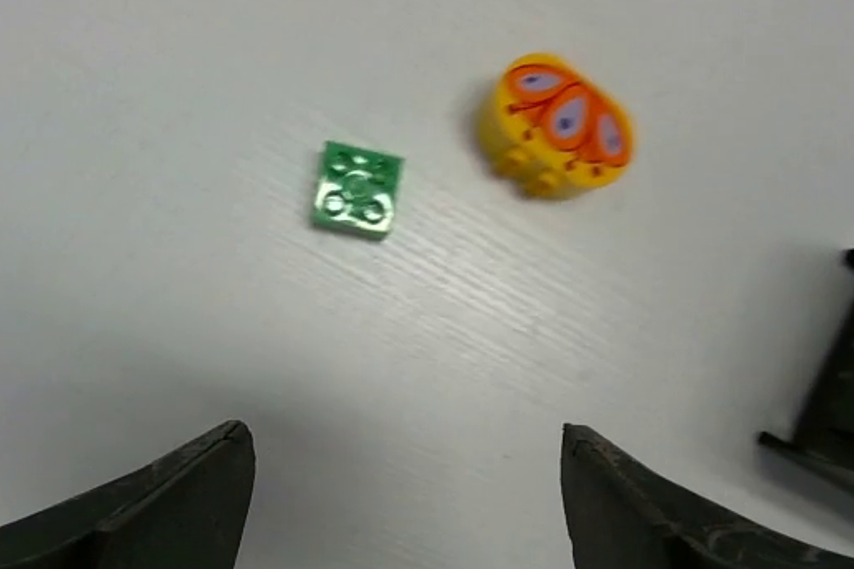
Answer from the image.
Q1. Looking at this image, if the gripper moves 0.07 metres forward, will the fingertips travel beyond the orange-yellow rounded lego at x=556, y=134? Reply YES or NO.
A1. NO

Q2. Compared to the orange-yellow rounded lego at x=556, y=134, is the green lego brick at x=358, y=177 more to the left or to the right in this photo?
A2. left

